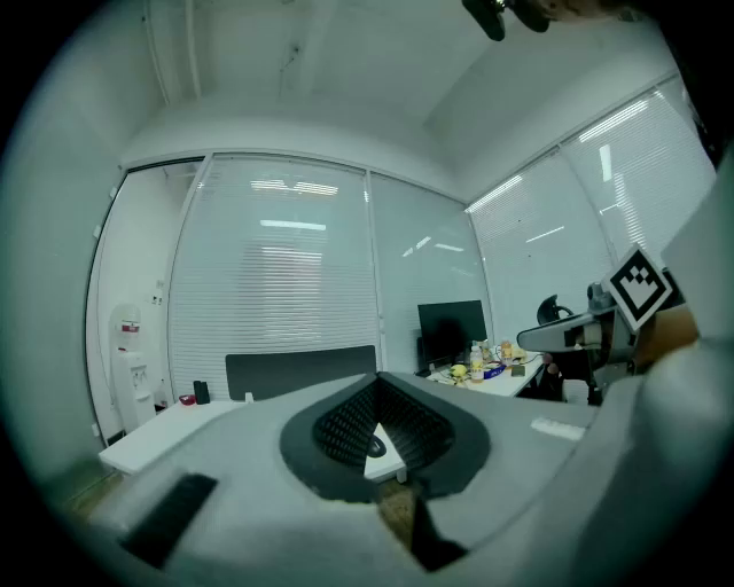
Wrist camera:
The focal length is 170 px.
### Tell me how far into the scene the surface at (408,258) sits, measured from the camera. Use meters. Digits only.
1.22

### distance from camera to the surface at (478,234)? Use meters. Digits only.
1.59

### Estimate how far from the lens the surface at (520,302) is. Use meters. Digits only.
1.24

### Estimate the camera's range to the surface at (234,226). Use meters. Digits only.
0.81

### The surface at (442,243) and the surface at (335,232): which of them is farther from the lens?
surface at (442,243)

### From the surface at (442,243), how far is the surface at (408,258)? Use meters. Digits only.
0.41

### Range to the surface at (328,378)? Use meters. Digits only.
0.83

